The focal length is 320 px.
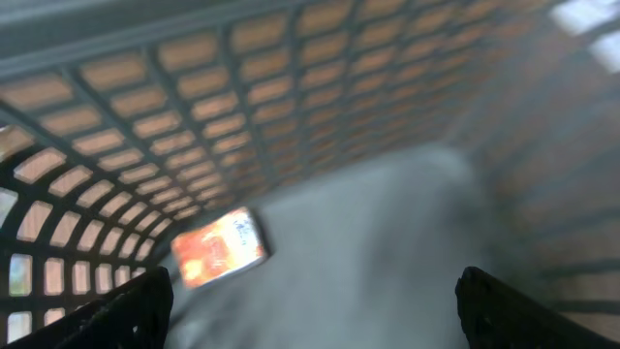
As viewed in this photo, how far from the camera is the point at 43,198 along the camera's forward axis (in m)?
0.191

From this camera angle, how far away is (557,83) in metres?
0.232

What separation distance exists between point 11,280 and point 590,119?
0.380 metres

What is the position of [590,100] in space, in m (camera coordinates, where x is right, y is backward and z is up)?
(0.192, -0.215, 0.052)

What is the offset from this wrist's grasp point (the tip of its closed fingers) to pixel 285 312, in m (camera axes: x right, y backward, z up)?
(-0.025, -0.202, -0.097)

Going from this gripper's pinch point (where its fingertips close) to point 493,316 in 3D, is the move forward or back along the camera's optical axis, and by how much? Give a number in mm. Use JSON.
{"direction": "back", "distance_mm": 22}

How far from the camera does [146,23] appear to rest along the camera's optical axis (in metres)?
0.133

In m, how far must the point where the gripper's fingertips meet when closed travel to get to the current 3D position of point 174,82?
0.131

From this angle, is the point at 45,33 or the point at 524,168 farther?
the point at 524,168

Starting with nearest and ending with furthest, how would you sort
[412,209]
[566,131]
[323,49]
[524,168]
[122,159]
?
1. [323,49]
2. [122,159]
3. [566,131]
4. [524,168]
5. [412,209]

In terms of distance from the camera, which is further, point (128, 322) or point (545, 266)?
point (545, 266)

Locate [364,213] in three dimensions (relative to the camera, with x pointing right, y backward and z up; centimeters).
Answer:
(5.5, -33.3, -4.1)

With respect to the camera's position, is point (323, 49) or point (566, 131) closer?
point (323, 49)

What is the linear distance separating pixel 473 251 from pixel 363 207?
0.119 m

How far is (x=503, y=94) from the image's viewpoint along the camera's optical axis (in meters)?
0.265

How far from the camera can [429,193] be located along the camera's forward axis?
0.342 meters

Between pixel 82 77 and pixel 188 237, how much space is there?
0.609ft

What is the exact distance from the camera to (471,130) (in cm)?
31.3

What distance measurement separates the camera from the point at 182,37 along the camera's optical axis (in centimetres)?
14.4

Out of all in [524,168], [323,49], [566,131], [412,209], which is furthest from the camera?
[412,209]

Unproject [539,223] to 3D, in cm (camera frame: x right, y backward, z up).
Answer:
(20.4, -28.1, -4.4)

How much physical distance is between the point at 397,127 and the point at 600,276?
19.5 centimetres

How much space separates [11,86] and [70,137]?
1.63 inches

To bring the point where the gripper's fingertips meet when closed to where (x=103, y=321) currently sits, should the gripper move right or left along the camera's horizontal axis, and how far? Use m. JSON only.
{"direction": "left", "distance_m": 0.045}

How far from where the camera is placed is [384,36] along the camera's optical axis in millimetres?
187

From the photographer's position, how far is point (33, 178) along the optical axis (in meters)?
0.182

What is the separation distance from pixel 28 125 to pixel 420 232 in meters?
0.319
